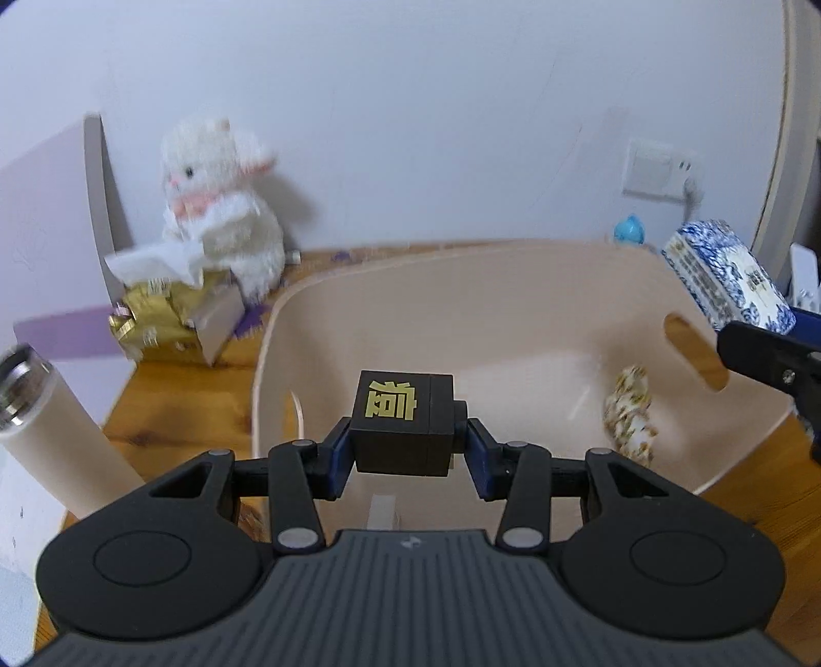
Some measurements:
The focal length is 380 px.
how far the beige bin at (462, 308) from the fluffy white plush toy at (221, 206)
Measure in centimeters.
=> 29.0
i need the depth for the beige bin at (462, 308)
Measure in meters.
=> 0.287
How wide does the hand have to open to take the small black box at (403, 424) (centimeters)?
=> 3.7
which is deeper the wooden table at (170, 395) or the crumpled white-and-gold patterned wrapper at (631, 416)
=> wooden table
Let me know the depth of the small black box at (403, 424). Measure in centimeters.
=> 13.3
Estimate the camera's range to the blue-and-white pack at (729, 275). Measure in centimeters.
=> 11.0
